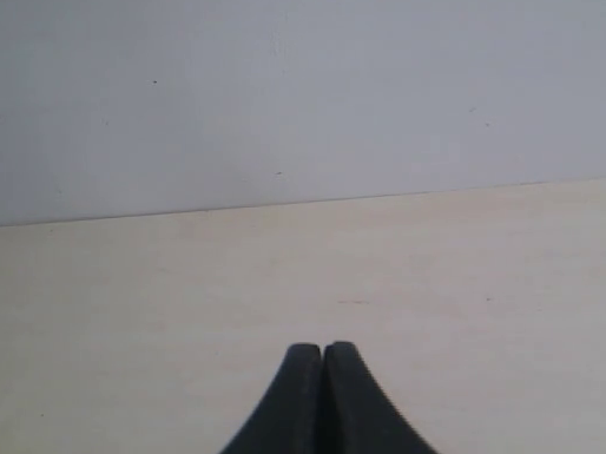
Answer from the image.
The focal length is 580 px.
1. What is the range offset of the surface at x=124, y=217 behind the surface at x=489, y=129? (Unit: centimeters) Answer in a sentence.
The additional distance from the camera to the surface at x=124, y=217, beyond the surface at x=489, y=129, is 12.2 cm.
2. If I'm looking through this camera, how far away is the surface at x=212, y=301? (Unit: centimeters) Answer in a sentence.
Seen from the camera, the surface at x=212, y=301 lies at a depth of 56.8 cm.
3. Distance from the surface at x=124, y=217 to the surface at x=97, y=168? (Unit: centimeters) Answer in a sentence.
The distance from the surface at x=97, y=168 to the surface at x=124, y=217 is 7.1 cm.
